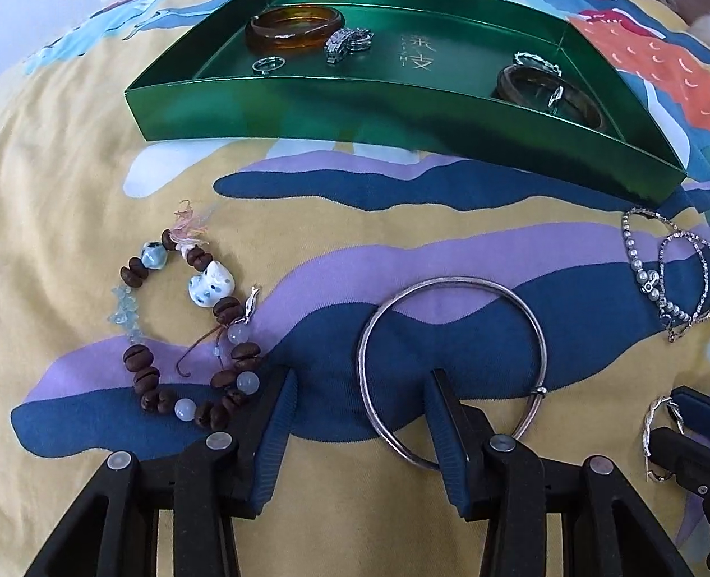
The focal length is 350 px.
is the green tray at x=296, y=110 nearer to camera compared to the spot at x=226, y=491 No
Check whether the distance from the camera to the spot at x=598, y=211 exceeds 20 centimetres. No
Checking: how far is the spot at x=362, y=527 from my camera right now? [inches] ~3.2 inches
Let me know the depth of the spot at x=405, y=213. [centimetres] ~13.0 centimetres
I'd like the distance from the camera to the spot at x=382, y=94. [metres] ~0.125 metres
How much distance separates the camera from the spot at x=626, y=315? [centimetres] ~11.3 centimetres
